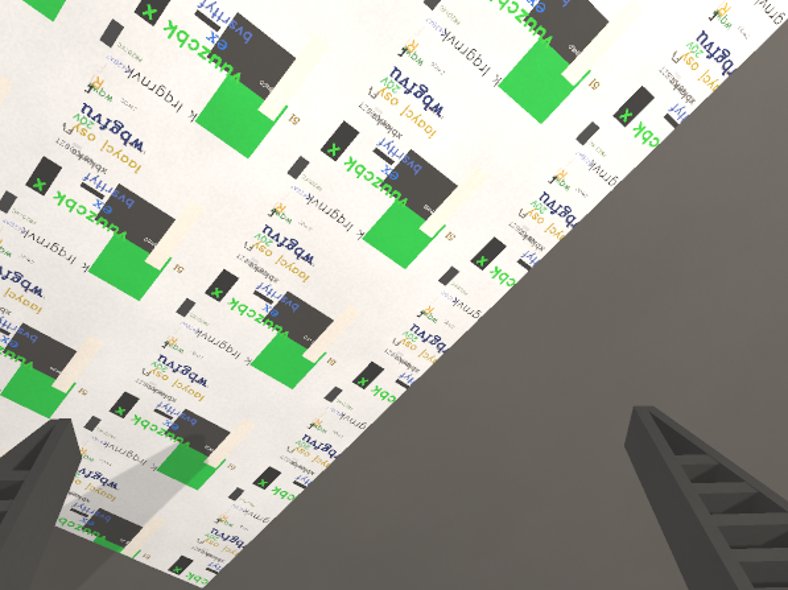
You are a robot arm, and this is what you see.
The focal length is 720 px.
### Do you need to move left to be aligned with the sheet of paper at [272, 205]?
Yep

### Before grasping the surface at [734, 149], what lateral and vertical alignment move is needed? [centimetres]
10.0 centimetres to the right and 2.6 centimetres up

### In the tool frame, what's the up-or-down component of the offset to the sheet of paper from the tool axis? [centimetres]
1.4 centimetres up

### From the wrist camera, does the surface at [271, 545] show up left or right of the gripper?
Left

